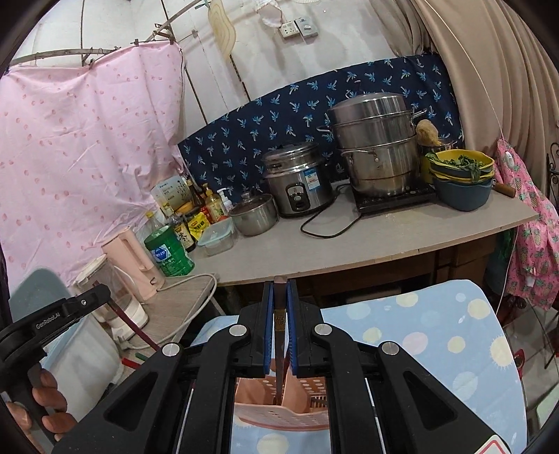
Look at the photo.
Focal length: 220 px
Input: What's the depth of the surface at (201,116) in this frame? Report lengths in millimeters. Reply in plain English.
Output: The range from the camera to the surface at (201,116) is 1041mm.
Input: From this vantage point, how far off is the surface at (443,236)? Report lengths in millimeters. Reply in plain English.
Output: Seen from the camera, the surface at (443,236) lies at a depth of 437mm.
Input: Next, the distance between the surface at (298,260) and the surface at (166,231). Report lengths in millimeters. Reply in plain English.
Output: The surface at (166,231) lies at a distance from the surface at (298,260) of about 462mm.
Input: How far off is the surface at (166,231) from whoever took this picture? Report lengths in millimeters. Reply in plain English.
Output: From where the picture was taken, the surface at (166,231) is about 679mm away.
